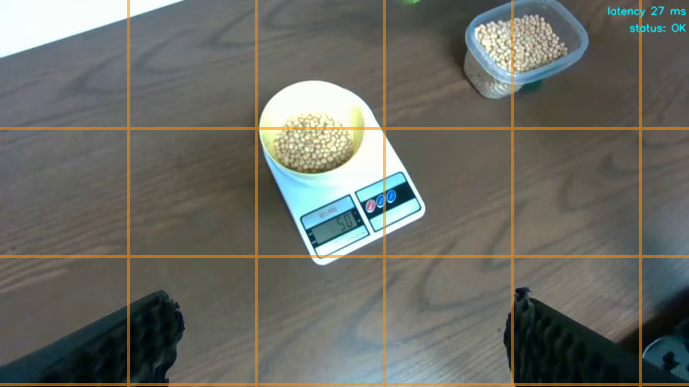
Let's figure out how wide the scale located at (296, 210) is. approximately 15.1 cm
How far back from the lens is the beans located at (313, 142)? approximately 41.8 cm
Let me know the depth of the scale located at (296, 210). approximately 41.5 cm
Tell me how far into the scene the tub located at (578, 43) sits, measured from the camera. approximately 47.2 cm
